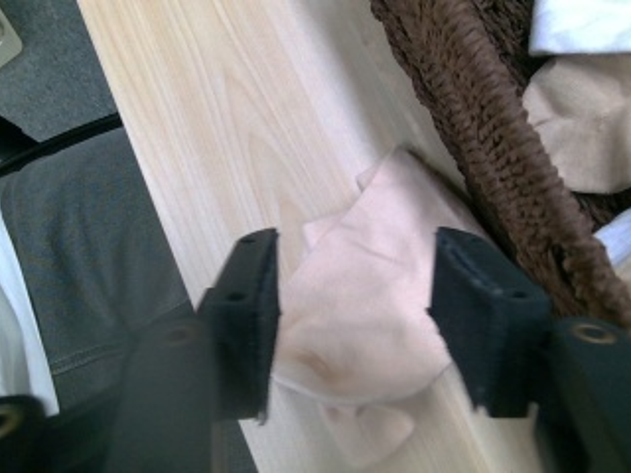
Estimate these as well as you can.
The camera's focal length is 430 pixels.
larger camera distance the spot at (541, 223) or the spot at (221, 296)	the spot at (541, 223)
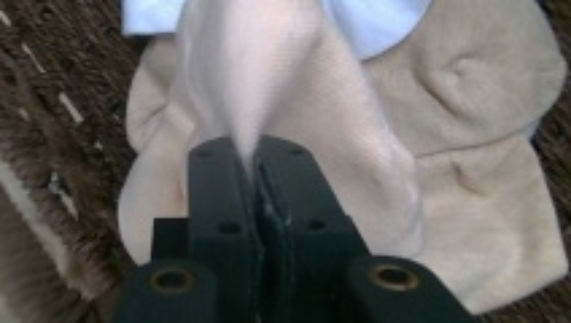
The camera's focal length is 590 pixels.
larger camera distance the spot at (114, 76) or the spot at (90, 200)	the spot at (114, 76)
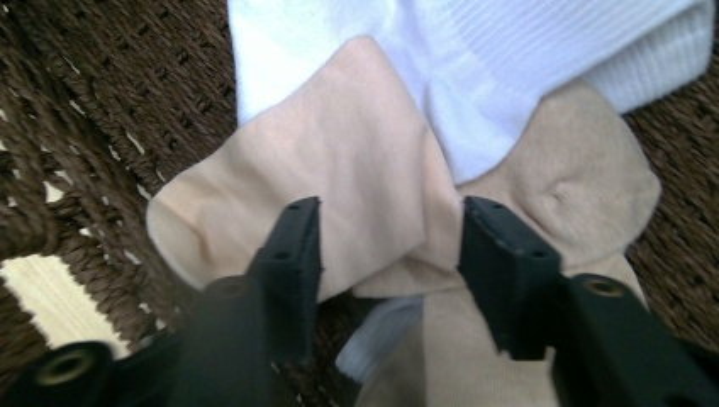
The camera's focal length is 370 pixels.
larger camera distance the spot at (97, 214) or the spot at (173, 221)	the spot at (173, 221)
